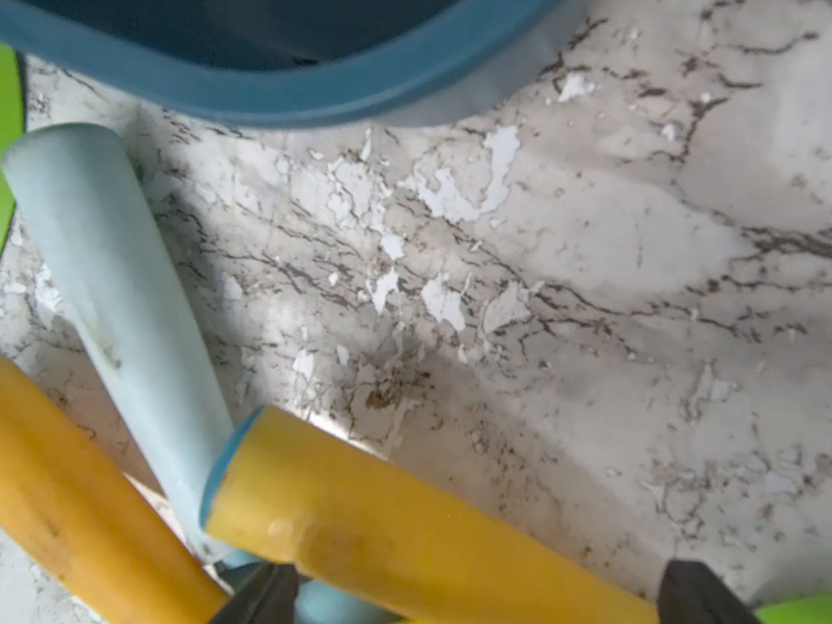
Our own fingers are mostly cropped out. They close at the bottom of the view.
### Sideways distance, fingertips to the yellow handle @ (x=424, y=558)? Give it in millimeters. Use signs: + is right.
-8

### What is the distance between the camera and the yellow handle @ (x=424, y=558)? Give it in millimeters.
106

